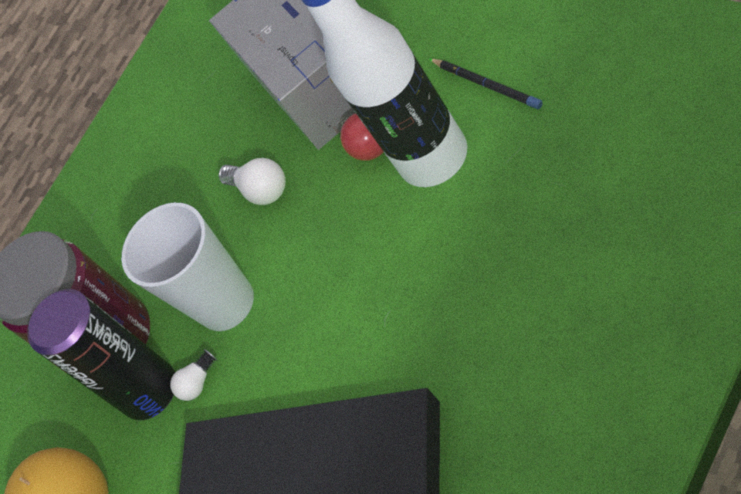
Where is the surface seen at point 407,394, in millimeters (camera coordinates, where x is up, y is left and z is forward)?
(-105, -27, 976)

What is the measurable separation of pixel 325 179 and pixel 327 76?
0.09 m

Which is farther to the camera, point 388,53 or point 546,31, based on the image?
point 546,31

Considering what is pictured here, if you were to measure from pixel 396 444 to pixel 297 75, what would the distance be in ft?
1.04

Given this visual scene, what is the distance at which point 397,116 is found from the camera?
1014mm

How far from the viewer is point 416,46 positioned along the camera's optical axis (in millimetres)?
1169

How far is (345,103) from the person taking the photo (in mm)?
1139

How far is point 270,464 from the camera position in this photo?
99.4 cm

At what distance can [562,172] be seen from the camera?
41.29 inches

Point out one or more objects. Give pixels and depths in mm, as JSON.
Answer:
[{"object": "cup", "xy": [201, 282], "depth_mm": 1036}, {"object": "box", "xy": [286, 62], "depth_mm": 1115}]

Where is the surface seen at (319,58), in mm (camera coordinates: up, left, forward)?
(151, 40, 1102)

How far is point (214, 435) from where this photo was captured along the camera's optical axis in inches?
40.35

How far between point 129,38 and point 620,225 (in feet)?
4.96

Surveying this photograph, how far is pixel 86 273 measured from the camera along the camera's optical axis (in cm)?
105.4

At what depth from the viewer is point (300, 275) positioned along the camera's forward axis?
1101 millimetres

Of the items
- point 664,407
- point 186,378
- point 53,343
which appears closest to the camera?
point 664,407

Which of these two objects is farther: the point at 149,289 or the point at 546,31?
the point at 546,31

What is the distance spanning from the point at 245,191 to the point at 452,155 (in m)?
0.17
